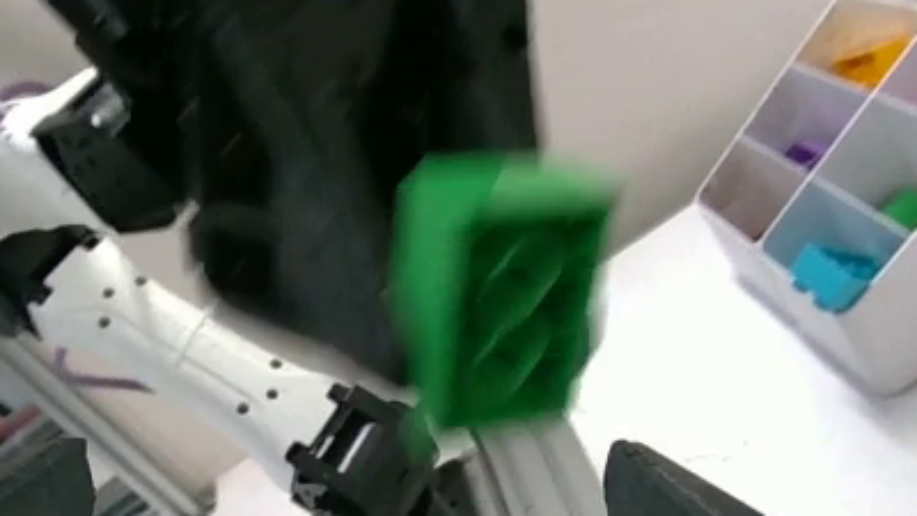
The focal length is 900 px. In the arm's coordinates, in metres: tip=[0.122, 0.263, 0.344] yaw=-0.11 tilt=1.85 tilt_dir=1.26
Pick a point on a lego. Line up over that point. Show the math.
Lego: pixel (498, 290)
Going straight down, the gripper lands: below the image
Error right in the image: about 0.034 m
Error up in the image: about 0.024 m
Image right, in the arm's axes = (cos(yaw), sin(yaw)) = (cos(-0.11), sin(-0.11)) = (0.994, -0.110)
Image up, in the arm's axes = (-sin(yaw), cos(yaw)) = (0.110, 0.994)
Move = error right * image right + error up * image up = 0.034 * (0.994, -0.110) + 0.024 * (0.110, 0.994) = (0.036, 0.020) m
Target = tip + move = (0.122, 0.263) + (0.036, 0.020) = (0.158, 0.283) m
Distance to move = sqrt(0.036^2 + 0.020^2) = 0.041 m
Lined up before the move (within 0.02 m)? 0.041 >= 0.02, so no
